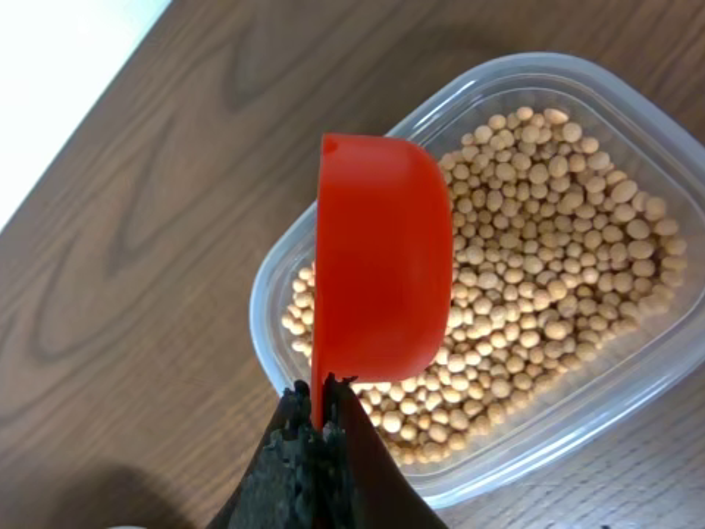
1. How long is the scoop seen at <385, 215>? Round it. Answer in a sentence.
I'd say 5 centimetres.
